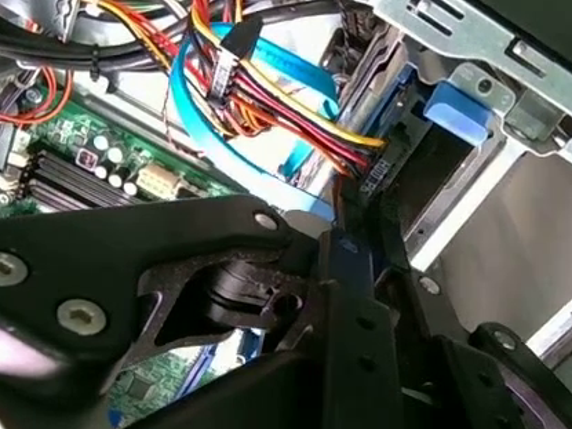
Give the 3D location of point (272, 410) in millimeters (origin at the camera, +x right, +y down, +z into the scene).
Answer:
(-2, 28, 77)

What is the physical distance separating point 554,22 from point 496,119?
3.1 cm

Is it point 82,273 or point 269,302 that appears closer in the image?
point 82,273

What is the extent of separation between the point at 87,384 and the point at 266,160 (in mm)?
245

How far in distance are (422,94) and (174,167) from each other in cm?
20.1

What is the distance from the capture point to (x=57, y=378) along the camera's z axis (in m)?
0.069

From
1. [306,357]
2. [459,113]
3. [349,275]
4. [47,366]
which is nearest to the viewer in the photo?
[47,366]

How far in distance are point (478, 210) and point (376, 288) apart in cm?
19.3

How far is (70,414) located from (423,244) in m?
0.116

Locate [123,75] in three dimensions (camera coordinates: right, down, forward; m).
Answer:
(-0.089, -0.076, 0.311)

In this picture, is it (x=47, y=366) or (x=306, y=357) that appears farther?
(x=306, y=357)

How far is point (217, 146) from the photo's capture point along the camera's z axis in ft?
0.512

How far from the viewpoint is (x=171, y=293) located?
3.86 inches

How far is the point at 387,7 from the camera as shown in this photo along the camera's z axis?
121mm

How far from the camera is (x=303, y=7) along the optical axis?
21.9 cm

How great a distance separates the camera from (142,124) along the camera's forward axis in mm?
320

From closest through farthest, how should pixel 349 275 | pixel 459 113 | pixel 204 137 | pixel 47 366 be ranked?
pixel 47 366, pixel 349 275, pixel 459 113, pixel 204 137

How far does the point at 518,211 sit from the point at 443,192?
0.120 m

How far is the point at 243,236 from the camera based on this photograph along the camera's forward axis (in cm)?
10.6

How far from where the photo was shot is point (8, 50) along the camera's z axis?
23.1 cm

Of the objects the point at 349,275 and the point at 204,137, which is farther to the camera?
the point at 204,137

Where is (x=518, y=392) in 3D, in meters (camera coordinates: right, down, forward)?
(0.048, 0.036, 0.106)

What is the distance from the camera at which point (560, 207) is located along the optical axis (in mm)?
220
